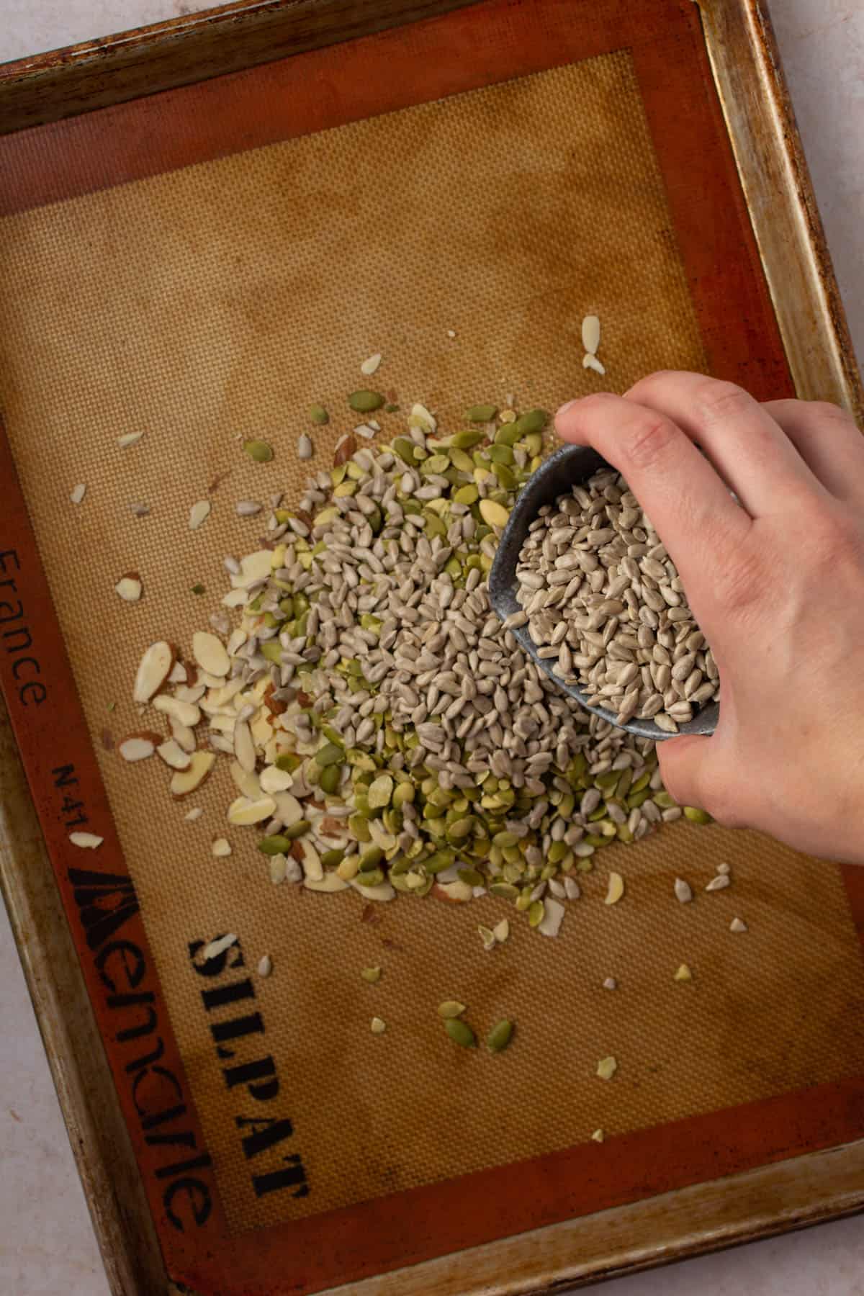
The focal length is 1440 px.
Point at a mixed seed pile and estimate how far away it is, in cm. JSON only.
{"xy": [415, 683], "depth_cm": 52.0}
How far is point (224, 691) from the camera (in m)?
0.555
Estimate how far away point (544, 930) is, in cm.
54.9
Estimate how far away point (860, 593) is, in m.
0.402
